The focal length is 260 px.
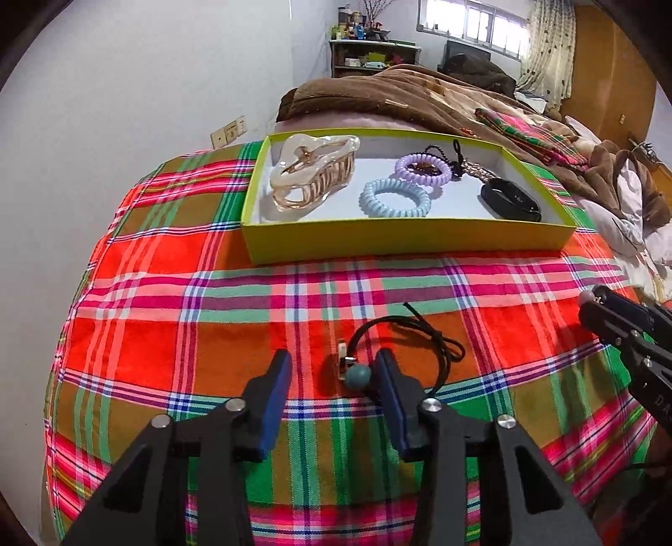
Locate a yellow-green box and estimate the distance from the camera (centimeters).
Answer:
(403, 242), 15.4 centimeters

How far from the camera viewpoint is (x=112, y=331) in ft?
0.410

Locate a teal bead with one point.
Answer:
(357, 374)

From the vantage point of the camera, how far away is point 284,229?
139mm

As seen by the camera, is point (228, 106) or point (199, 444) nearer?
point (199, 444)

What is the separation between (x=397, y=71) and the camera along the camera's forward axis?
729mm

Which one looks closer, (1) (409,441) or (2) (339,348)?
(1) (409,441)

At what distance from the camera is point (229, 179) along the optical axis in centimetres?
22.7

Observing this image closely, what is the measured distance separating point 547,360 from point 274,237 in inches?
7.34

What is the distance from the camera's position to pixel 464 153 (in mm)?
244

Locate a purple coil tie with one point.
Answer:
(422, 167)

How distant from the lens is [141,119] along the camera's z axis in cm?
52.1

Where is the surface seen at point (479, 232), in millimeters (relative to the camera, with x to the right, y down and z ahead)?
(99, -38, 150)

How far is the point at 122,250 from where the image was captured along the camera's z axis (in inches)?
6.74

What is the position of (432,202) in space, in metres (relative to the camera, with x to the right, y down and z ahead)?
(0.086, -0.074, 0.200)

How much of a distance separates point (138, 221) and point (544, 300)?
359mm

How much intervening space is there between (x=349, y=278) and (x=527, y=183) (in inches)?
9.37

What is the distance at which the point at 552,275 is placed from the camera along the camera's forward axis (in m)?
0.155

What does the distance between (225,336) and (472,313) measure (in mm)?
142

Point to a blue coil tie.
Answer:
(395, 197)

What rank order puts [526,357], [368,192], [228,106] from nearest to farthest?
[526,357] < [368,192] < [228,106]

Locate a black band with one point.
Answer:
[510, 199]
